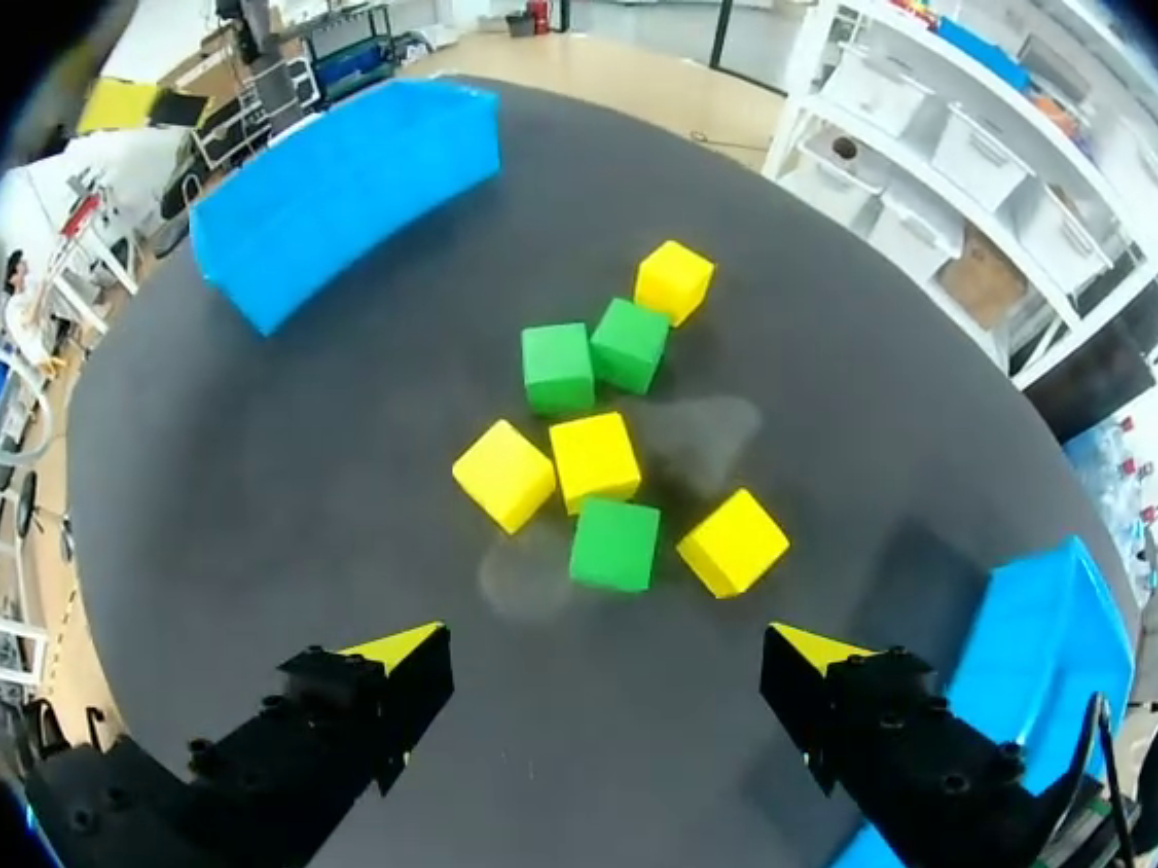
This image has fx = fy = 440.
Prompt: How wide does the hand have to open to take the small green cube at 616,539? Give it in inches. Roughly is fine. Answer in a sentence.
Response: It measures about 1 inch.

Prompt: Estimate the camera's range to the blue plastic bin at 332,190. Give it in inches. Roughly is fine. Answer in a sentence.
Response: That's 7 inches.

